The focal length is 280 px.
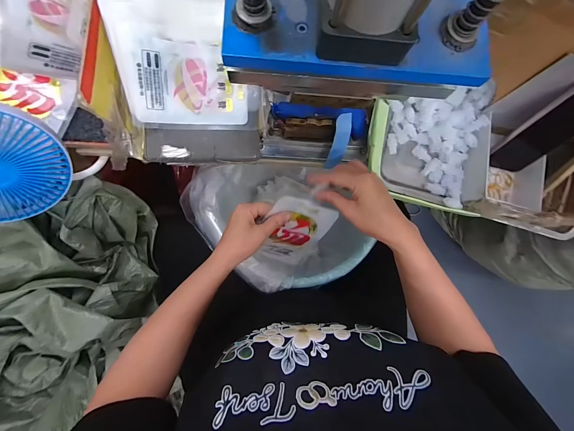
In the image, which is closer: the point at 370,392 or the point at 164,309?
the point at 370,392

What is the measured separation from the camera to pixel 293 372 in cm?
26.0

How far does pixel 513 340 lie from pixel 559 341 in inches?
7.18

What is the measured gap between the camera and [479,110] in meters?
0.44

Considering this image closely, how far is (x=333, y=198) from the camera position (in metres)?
0.38

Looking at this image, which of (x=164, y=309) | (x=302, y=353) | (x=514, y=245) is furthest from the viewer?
(x=514, y=245)

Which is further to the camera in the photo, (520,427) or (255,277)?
(255,277)

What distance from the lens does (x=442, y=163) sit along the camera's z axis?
44.9 cm

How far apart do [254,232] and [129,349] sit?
0.21 m

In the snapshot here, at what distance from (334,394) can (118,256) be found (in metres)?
0.49

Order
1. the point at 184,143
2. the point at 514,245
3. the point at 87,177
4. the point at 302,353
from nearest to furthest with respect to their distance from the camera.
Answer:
the point at 302,353
the point at 184,143
the point at 87,177
the point at 514,245

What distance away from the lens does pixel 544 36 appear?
0.997 feet

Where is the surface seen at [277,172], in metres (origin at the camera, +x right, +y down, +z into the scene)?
(-0.029, -0.132, 0.847)

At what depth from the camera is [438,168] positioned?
17.92 inches

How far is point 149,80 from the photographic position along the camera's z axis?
1.300 ft

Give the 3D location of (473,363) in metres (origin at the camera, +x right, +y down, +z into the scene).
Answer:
(0.244, 0.194, 0.363)

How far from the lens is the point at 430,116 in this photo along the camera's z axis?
0.44 m

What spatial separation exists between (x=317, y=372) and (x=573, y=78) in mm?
454

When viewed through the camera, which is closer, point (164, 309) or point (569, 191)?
point (164, 309)

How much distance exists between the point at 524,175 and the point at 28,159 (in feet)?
2.50

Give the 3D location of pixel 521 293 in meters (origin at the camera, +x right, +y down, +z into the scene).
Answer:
(1.039, 0.344, 1.226)

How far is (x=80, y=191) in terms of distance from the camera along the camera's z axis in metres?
0.46

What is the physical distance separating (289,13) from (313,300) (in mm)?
441
